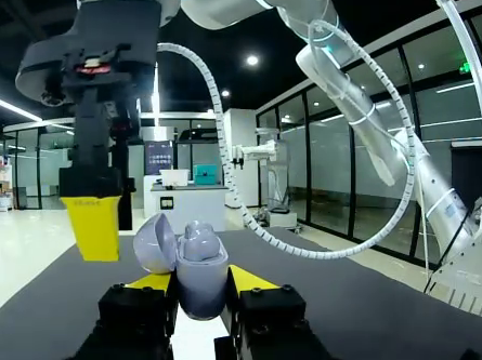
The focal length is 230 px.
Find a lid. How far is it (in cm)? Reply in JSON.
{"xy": [155, 243], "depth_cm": 10.2}
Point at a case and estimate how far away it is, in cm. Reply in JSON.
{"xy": [202, 270], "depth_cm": 9.5}
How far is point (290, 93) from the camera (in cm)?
381.9
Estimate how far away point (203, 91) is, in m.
4.44
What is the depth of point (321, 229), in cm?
310.5
